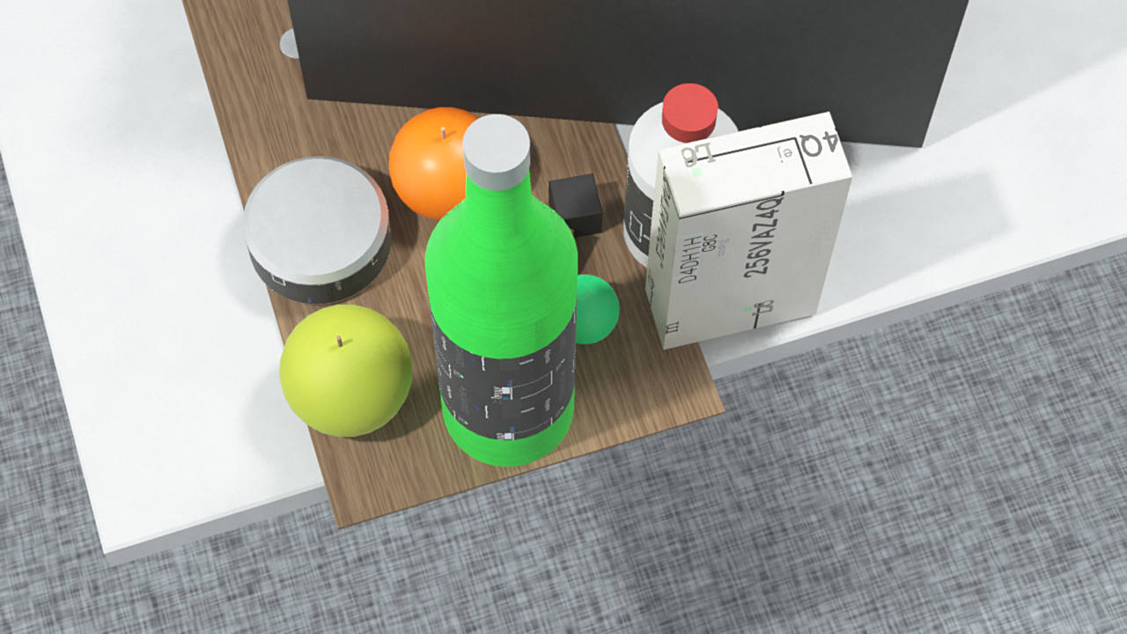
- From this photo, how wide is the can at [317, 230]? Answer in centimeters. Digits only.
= 8.4
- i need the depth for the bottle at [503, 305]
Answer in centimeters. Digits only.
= 101.7
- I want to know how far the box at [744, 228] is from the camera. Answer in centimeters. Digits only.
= 110.9
